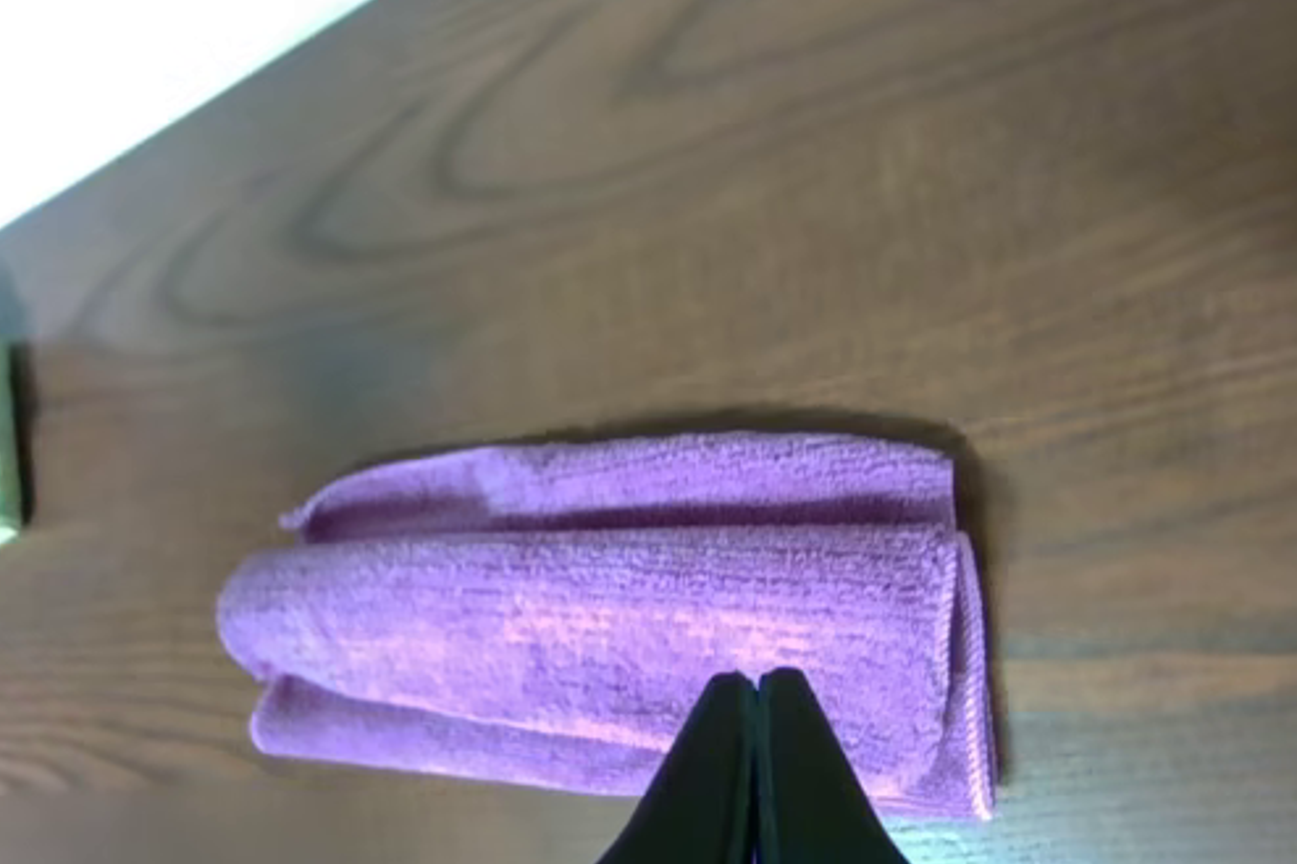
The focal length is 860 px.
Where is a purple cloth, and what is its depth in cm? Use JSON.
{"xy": [502, 613], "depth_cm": 28.7}
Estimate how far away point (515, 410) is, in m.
0.332
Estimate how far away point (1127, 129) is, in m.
0.241
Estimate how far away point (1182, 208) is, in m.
0.232
